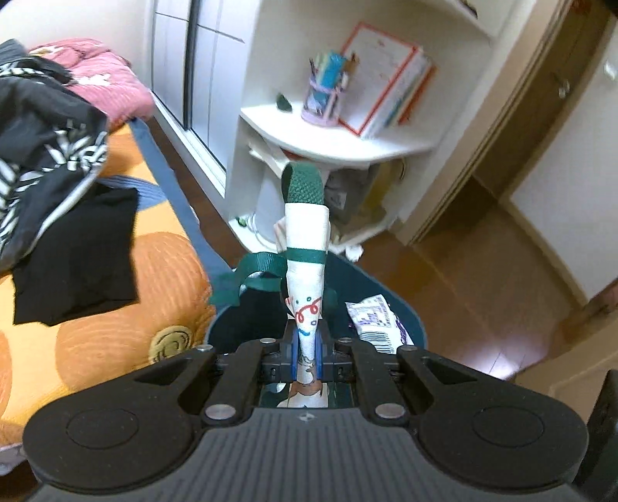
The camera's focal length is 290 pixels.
What's the distance to the spot at pixel (438, 268) from the camera position, in centimeters?
106.5 cm
What's the distance to the spot at pixel (283, 165) from the camera position, in centimeters?
61.4 cm
What's the distance to the spot at pixel (311, 310) from the camera position, in centimeters?
12.0 cm
What's the distance to the spot at pixel (62, 190) from the camera position, in centimeters?
29.4 cm
What's the distance to the spot at pixel (480, 382) from the camera position, in centimeters?
6.5 cm
What's the distance to the spot at pixel (231, 152) from the camera position, in centimeters?
70.7 cm
What is the distance between the camera and the spot at pixel (148, 344), in centimeters?
31.4 cm
